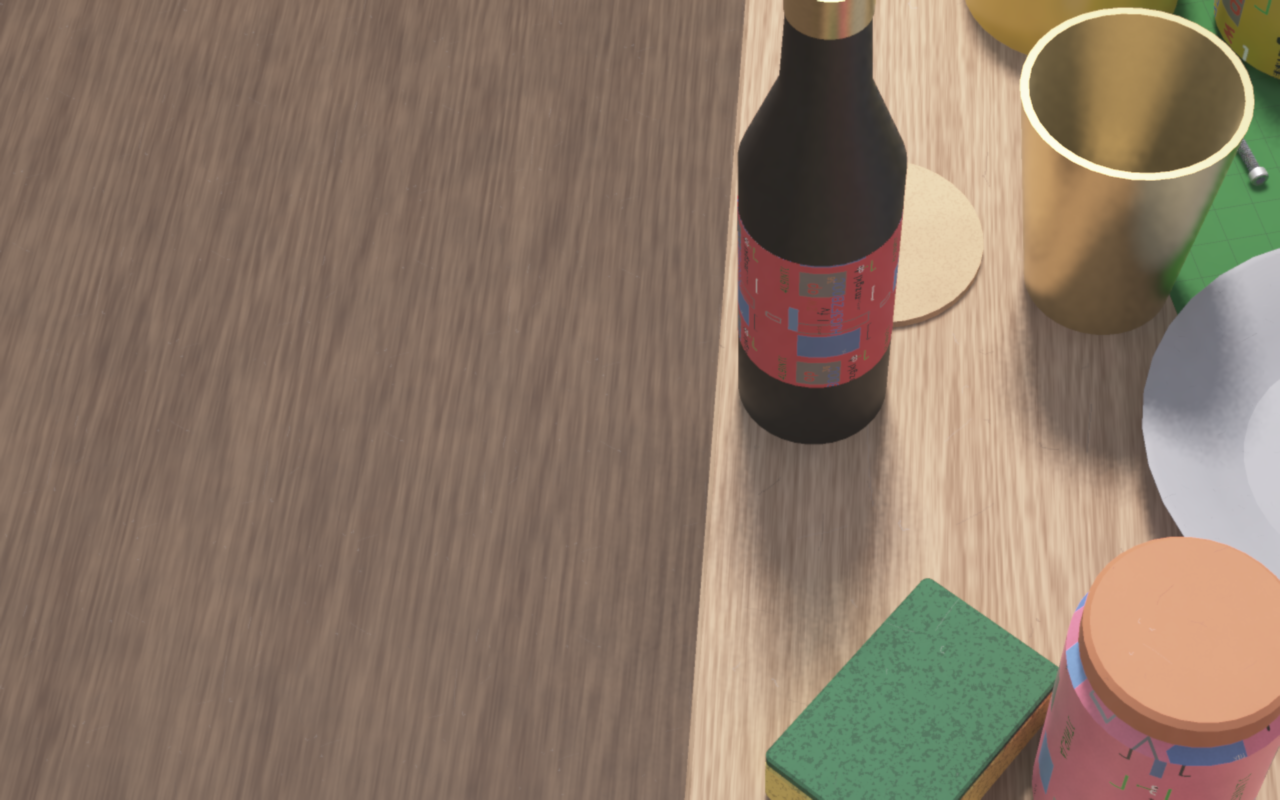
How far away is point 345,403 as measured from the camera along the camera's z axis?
2.01 meters

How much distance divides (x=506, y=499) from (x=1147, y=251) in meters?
1.15

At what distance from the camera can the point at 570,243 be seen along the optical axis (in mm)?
2105

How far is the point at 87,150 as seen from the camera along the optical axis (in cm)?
219.5

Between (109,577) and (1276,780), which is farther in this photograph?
(109,577)

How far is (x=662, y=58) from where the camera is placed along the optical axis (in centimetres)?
223.5

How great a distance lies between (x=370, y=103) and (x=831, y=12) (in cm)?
156.2

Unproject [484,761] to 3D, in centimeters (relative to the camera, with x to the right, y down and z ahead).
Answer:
(-12.7, 29.5, 180.4)

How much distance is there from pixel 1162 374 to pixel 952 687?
0.547 feet

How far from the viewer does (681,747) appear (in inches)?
71.02

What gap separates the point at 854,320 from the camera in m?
0.81

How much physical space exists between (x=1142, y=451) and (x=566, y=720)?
101.6cm

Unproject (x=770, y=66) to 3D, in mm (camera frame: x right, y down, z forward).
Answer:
(58, -149, 992)

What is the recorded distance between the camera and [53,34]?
2286 millimetres

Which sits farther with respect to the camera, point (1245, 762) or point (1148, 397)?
point (1148, 397)

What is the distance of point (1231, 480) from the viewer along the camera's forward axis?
0.85 m

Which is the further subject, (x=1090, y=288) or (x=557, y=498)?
(x=557, y=498)
